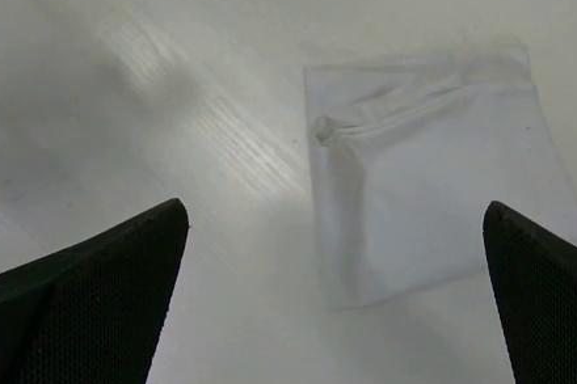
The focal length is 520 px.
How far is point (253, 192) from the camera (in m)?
0.39
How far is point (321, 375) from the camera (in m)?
0.39
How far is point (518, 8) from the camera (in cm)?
41.4
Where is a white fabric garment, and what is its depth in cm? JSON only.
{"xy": [418, 140], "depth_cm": 40.1}
